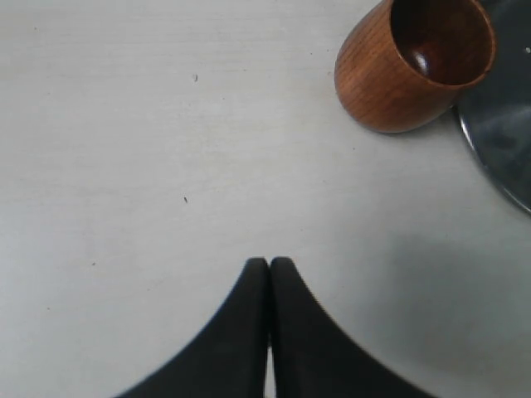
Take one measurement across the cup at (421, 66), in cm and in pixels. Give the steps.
Actual span ~ 8.5 cm
Edge pixels: (336, 66), (491, 66)
Apparent span = 491 - 336 = 155 px
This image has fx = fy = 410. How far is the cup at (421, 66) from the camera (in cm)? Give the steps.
Depth = focal length * actual span / apparent span = 410 * 8.5 / 155 = 22.5 cm
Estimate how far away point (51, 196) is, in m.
0.23
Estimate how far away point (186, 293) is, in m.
0.23
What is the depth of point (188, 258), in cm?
23.5
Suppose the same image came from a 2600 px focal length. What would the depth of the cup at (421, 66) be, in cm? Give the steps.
Depth = focal length * actual span / apparent span = 2600 * 8.5 / 155 = 142.6 cm
